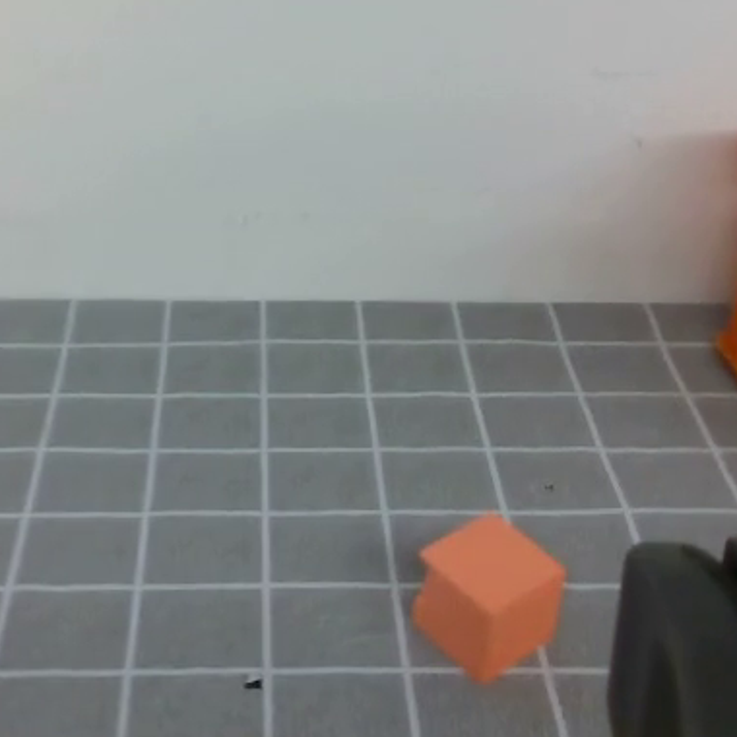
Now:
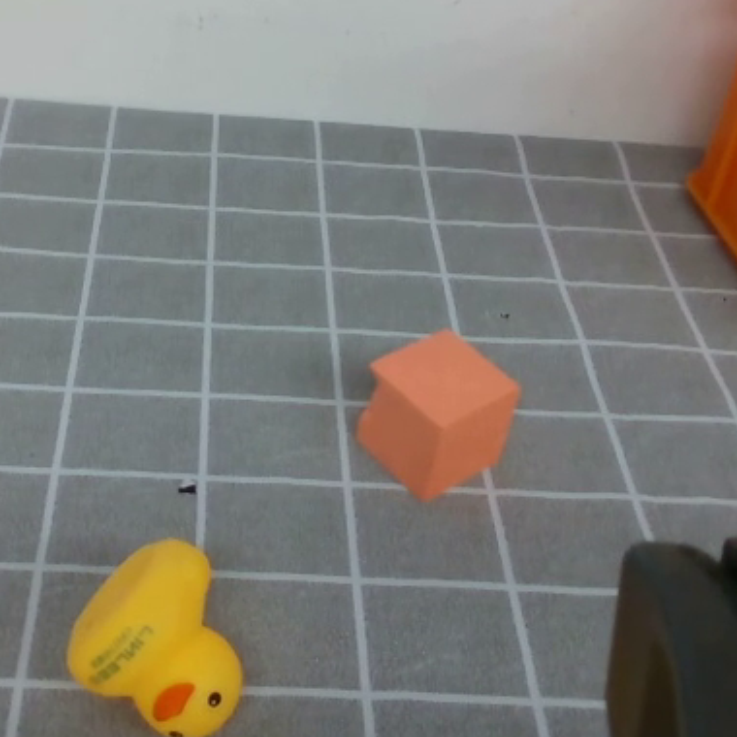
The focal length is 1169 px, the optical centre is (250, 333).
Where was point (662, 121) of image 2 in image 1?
[689, 281]
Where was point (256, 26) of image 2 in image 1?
[295, 221]
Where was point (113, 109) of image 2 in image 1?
[167, 303]
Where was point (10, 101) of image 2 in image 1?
[72, 303]
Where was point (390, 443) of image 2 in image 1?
[445, 628]
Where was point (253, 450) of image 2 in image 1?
[314, 640]
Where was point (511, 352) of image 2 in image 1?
[557, 524]
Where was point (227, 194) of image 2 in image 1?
[278, 380]
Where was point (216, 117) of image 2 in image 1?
[263, 303]
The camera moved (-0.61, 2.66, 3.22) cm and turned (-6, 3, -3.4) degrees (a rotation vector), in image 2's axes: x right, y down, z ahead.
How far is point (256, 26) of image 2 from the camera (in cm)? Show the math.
Match in image 1: (295, 221)
Lens distortion: small
With the camera's turn undone = (295, 221) rotated by (6, -3, 3.4) degrees = (244, 97)
Shift in y = 97 - 26 = 71 px
Pixels from centre = 97 - 333 = -236 px
Depth = (focal length · move down - pixels from centre · move ahead) / shift = (1169 · 2.66 - (-236) · 3.22) / 71 = (3109.54 - (-759.92)) / 71 = 3869.46 / 71 = 54.5 cm
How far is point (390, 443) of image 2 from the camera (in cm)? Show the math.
Match in image 1: (445, 628)
Lens distortion: small
With the camera's turn undone = (445, 628) rotated by (6, -3, 3.4) degrees = (365, 508)
Shift in y = 508 - 443 = 65 px
Pixels from centre = 508 - 333 = 175 px
Depth = (focal length · move down - pixels from centre · move ahead) / shift = (1169 · 2.66 - 175 · 3.22) / 65 = (3109.54 - 563.5) / 65 = 2546.04 / 65 = 39.2 cm
